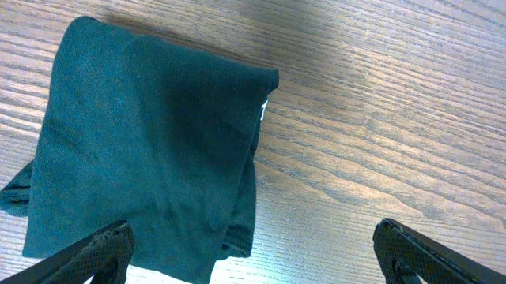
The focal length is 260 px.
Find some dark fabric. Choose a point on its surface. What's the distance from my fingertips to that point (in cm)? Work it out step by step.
Where the fingertips would meet: at (252, 233), depth ≈ 9.5 cm
Dark fabric: at (143, 161), depth ≈ 18.0 cm
Ahead = object depth - fingertip depth = 18.0 - 9.5 = 8.5 cm
Right of the fingertips ≈ -7.7 cm
Down from the fingertips ≈ -2.1 cm
Straight-line distance = √(ahead² + right² + down²) = √(8.5² + (-7.7)² + (-2.1)²) = 11.7 cm
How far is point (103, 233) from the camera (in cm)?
7.9
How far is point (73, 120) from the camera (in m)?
0.173
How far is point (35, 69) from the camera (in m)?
0.205
